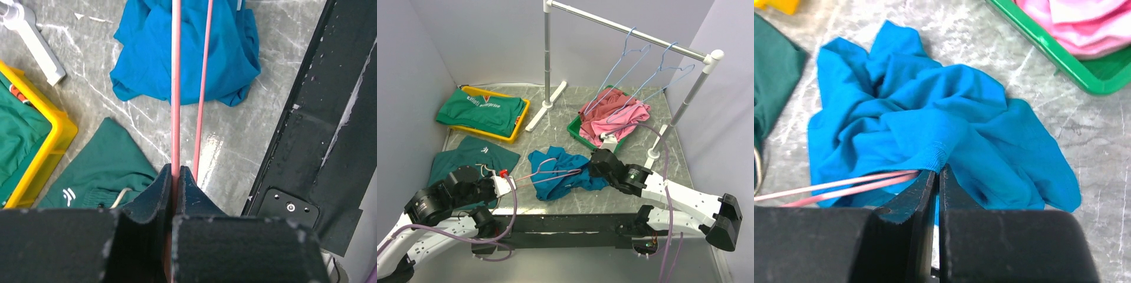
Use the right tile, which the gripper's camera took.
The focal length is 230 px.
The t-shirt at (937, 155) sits 1.3 cm from the gripper's fingertips.
